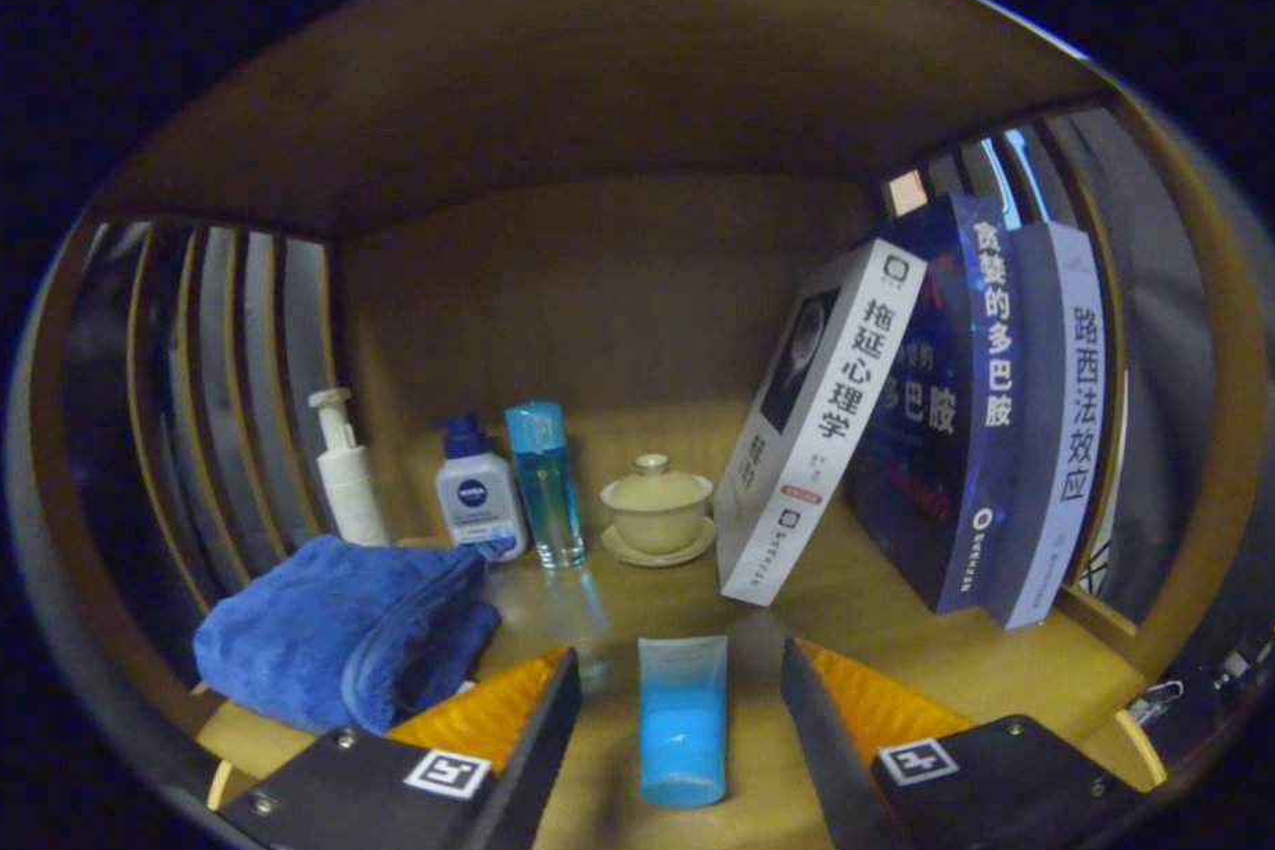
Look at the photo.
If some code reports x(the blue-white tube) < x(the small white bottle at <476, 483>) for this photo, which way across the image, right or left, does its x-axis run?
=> Left
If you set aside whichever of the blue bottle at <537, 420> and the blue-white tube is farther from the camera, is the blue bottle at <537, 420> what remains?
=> No
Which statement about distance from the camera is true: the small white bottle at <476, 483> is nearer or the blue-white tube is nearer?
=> The blue-white tube is nearer
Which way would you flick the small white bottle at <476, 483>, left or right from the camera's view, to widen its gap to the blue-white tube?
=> Left
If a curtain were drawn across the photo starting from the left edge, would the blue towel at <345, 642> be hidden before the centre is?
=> Yes
